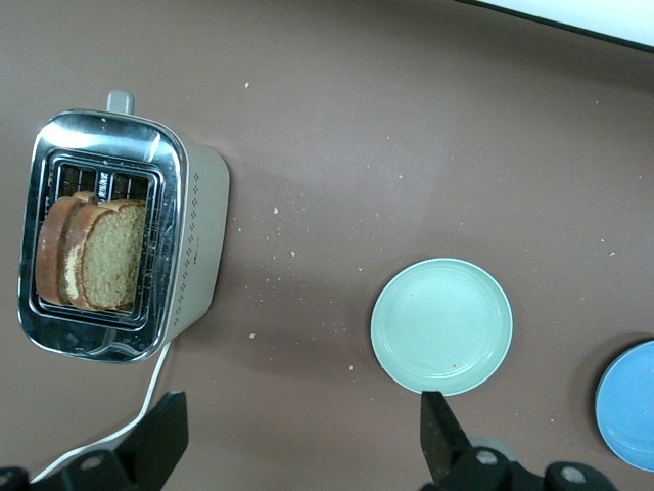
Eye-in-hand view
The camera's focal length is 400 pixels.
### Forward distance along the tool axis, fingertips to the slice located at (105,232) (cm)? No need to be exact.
20

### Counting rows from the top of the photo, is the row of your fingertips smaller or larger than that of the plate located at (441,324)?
larger

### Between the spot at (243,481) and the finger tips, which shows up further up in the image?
the finger tips

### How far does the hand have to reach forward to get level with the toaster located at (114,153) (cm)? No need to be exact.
22

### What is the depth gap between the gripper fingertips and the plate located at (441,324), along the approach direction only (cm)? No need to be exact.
40

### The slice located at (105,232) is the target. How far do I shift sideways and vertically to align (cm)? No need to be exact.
20 left, 6 up

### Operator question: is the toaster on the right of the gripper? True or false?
false

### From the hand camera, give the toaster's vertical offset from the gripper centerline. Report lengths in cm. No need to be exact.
13 up

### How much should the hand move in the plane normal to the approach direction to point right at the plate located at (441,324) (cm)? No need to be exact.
17 right, 8 down

